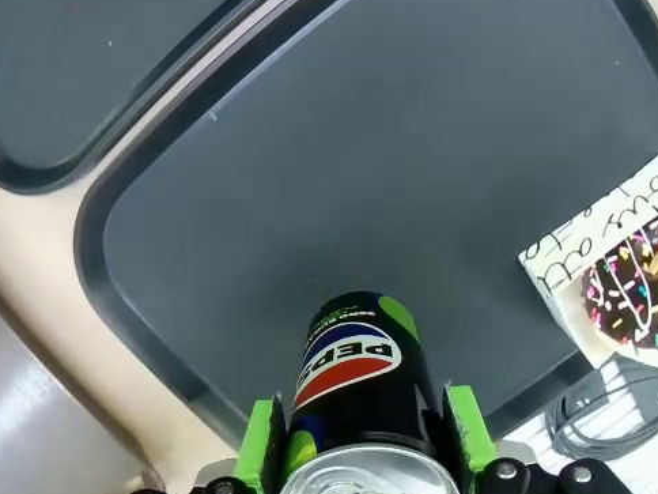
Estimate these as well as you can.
What is the depth value of the can at (360,385)? Measure in cm. Number only.

13.5

Identify whichever of pixel (321,384) and pixel (249,165) lies farther from the camera.

pixel (249,165)

Which has the larger distance to the camera, pixel (360,453) or pixel (333,219)?

pixel (333,219)

How far is pixel (333,219) located from the can at (360,385)? Measure in cm. Number only.

12.8

How far do you reckon pixel (34,226) is from pixel (321,384)? Measure in cm. Number only.

21.4

In this picture, how far from the camera is pixel (34,226)? Measure in cm. Number only.

25.8

What's the depth of pixel (461,162) in this frame? Measure in cm. Number only.

24.1

What's the distance between pixel (135,121) and pixel (461,162)? Measure in cm. Number only.

16.9

